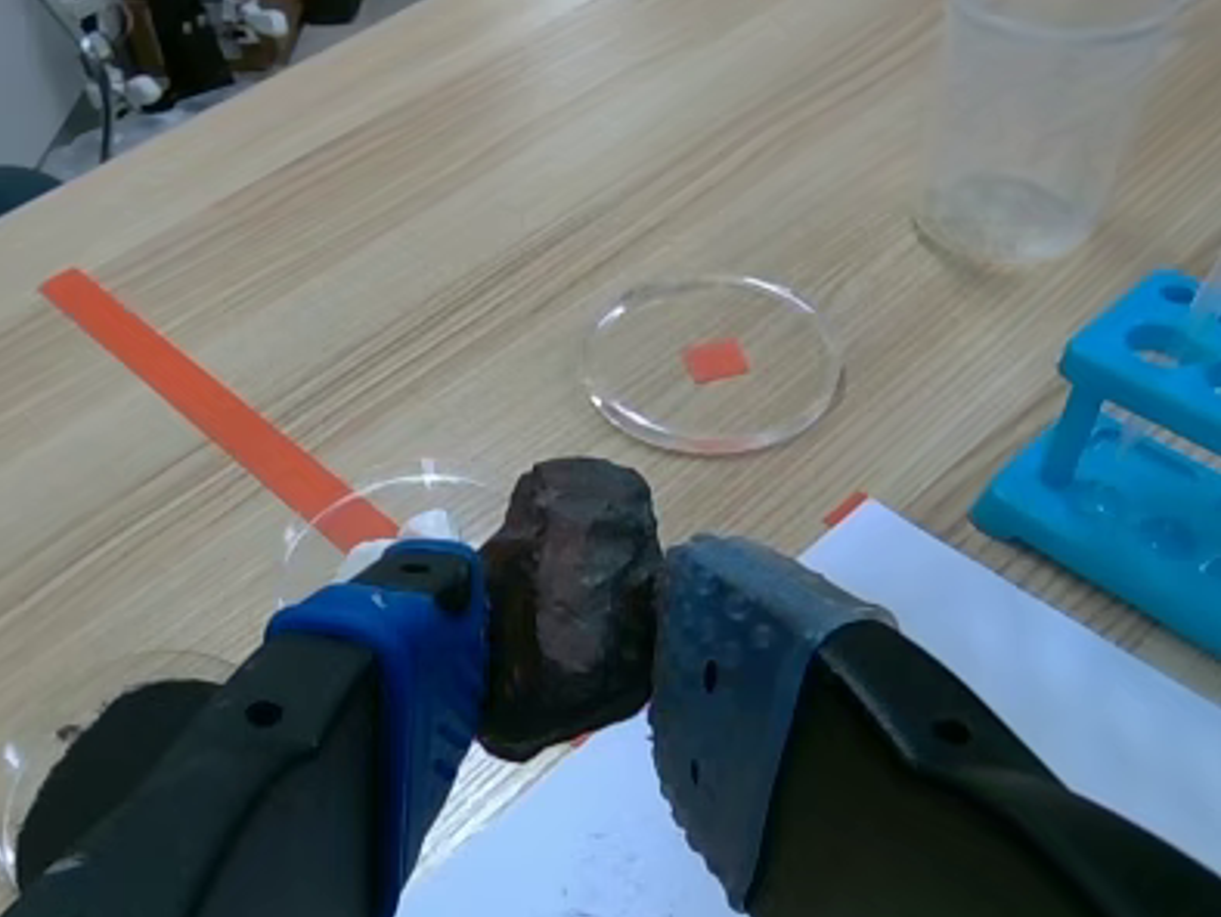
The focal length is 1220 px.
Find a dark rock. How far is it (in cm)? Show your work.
Location: (577, 552)
Opposite edges: (571, 460), (571, 738)
Apparent span = 738 - 460 = 278 px
Physical span ≈ 3.6 cm
Depth = focal length · physical span / apparent span = 1220 · 3.6 / 278 = 15.8 cm
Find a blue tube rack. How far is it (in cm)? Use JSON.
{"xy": [1182, 537], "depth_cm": 34.8}
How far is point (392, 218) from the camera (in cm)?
51.4
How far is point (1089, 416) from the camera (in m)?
0.342
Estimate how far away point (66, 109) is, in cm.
179.5
